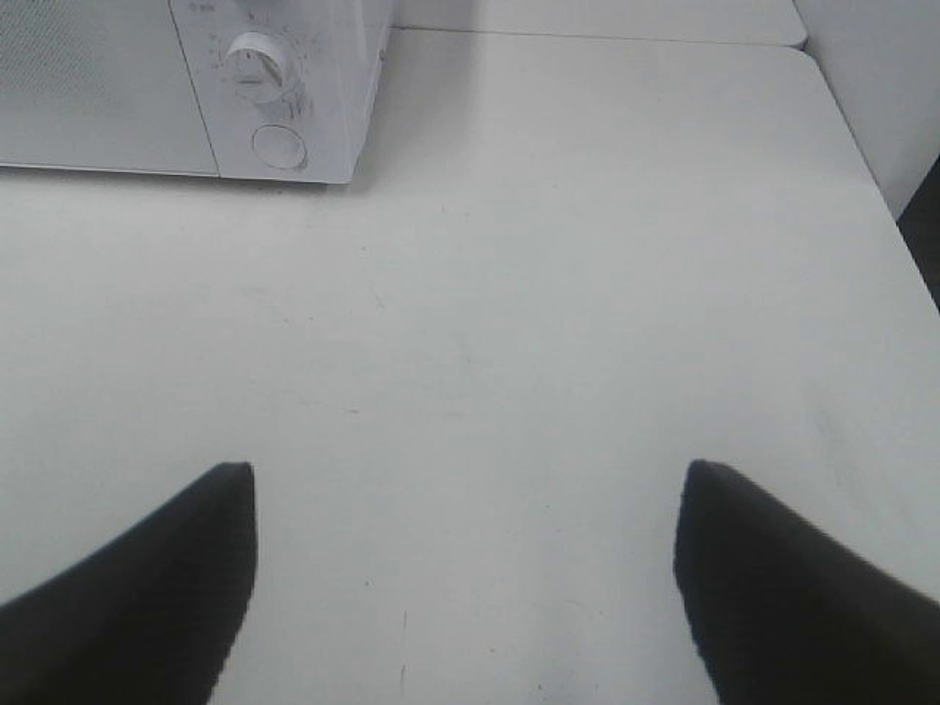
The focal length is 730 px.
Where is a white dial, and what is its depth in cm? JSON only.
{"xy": [259, 59], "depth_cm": 42.7}
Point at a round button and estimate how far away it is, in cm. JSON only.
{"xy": [279, 146], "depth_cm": 49.4}
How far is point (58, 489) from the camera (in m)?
0.38
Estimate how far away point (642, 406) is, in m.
0.43
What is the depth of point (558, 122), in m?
0.60
